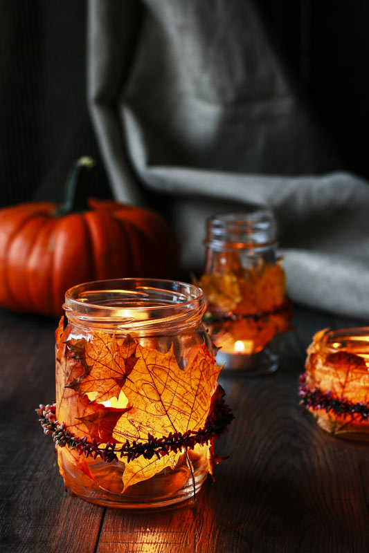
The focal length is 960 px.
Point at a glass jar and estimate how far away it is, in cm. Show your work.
Location: (135, 392)
Opposite edges: (133, 507), (135, 278)
Apparent size = √((135 - 133)² + (507 - 278)²) = 229 px
Physical size ≈ 12.6 cm
Distance from the camera = focal length · physical size / apparent size = 960 · 12.6 / 229 = 52.8 cm
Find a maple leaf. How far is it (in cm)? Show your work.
Location: (164, 404)
Opposite edges: (124, 488), (200, 345)
Apparent size = √((200 - 124)² + (488 - 345)²) = 162 px
Physical size ≈ 8.8 cm
Distance from the camera = focal length · physical size / apparent size = 960 · 8.8 / 162 = 52.1 cm
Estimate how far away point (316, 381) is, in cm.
63.2
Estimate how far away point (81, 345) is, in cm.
52.8
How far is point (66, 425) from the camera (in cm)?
53.3
